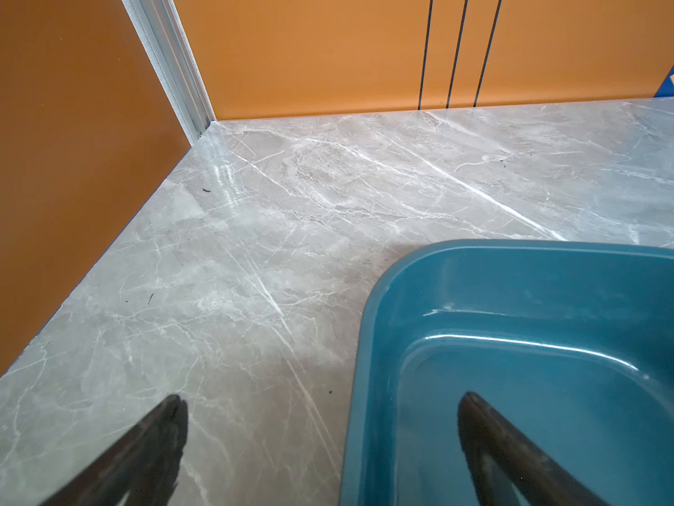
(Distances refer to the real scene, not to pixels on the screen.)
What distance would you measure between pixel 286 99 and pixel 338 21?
120 millimetres

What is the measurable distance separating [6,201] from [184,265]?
0.136 metres

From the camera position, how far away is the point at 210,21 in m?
0.360

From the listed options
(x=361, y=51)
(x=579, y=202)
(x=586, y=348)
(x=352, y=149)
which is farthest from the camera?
(x=361, y=51)

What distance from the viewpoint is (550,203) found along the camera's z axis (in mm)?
243

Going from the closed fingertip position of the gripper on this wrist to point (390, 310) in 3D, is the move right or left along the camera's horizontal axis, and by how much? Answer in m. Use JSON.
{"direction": "right", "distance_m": 0.031}

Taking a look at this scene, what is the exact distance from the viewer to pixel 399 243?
22.9 cm

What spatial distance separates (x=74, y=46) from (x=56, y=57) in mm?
24

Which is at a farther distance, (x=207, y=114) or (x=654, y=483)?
(x=207, y=114)

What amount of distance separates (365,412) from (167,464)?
0.202 feet

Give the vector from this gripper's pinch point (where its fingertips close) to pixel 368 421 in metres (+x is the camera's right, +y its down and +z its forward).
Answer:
(0.016, 0.003, 0.001)

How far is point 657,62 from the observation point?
345mm

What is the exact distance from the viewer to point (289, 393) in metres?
0.163

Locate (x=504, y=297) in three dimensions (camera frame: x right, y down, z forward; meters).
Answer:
(0.087, 0.022, 0.153)

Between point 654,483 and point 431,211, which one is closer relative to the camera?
point 654,483

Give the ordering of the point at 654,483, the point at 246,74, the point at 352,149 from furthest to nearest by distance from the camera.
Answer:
the point at 246,74, the point at 352,149, the point at 654,483

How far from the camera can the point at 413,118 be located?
35.6cm

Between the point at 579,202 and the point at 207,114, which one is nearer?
the point at 579,202

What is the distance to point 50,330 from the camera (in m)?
0.205

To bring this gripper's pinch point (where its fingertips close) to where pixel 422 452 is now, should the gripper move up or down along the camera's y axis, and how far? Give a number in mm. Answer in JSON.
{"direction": "down", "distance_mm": 39}

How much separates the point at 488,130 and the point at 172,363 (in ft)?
1.197

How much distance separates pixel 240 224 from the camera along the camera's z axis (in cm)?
26.1

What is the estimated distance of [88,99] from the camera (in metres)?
0.262

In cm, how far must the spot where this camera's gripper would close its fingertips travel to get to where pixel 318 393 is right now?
7.2

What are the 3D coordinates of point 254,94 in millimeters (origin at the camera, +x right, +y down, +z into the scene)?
(-128, -227, 425)

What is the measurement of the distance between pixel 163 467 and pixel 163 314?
0.484ft

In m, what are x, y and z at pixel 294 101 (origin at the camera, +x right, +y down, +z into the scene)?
(-0.066, -0.216, 0.426)
